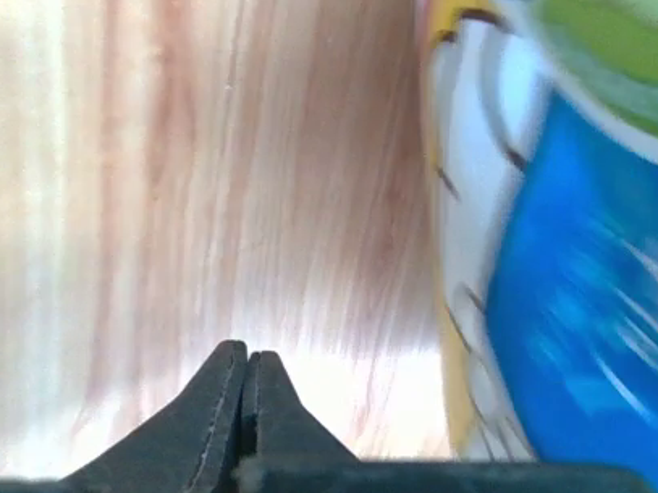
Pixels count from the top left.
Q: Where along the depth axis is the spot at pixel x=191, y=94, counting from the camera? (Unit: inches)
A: Its depth is about 6 in.
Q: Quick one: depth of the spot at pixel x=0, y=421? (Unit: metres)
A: Roughly 0.15 m from the viewpoint.
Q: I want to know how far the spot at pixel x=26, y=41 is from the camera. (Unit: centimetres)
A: It's about 12 cm away.
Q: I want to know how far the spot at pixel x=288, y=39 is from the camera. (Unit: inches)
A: Around 6 in.
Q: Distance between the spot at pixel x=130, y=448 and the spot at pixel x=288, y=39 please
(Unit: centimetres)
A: 10 cm or so.
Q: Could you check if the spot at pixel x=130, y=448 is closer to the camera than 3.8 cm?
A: no
